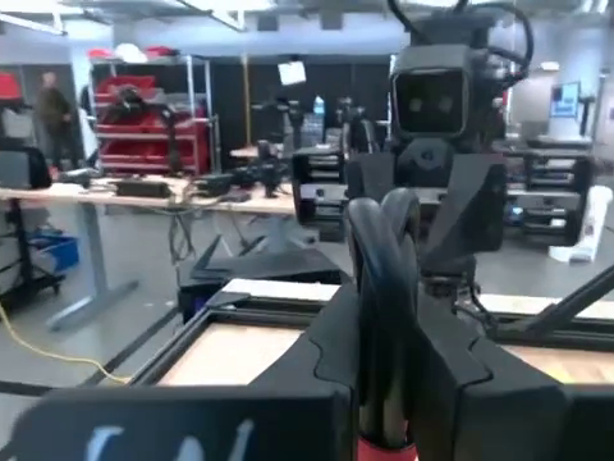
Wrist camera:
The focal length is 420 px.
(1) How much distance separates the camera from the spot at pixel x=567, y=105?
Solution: 3.897 m
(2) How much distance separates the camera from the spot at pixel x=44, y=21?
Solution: 4.801 m
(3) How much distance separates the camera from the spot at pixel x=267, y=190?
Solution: 2.125 m
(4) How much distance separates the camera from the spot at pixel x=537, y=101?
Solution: 3.789 m
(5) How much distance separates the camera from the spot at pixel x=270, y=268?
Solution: 1.392 m
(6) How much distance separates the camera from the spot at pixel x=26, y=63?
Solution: 4.833 m
